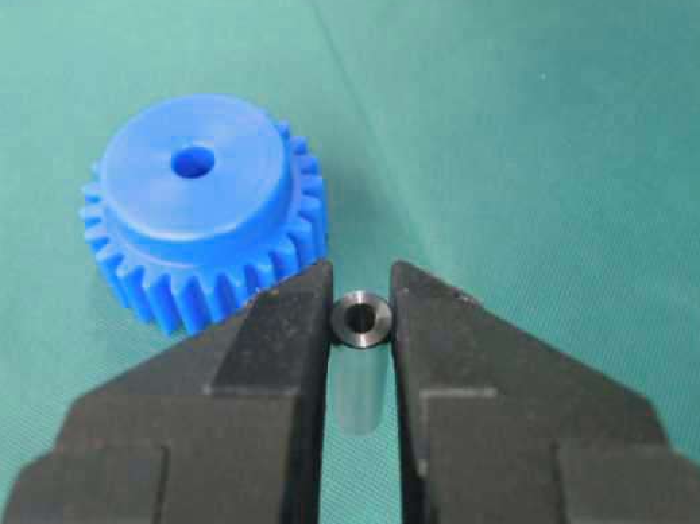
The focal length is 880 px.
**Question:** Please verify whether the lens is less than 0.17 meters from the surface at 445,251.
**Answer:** No.

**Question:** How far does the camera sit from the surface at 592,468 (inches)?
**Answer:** 3 inches.

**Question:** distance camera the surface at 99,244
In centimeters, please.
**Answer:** 28 centimeters.

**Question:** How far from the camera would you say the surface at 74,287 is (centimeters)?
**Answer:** 30 centimeters.

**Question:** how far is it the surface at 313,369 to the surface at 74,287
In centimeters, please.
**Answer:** 20 centimeters.

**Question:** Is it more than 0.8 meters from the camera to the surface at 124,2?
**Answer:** No.

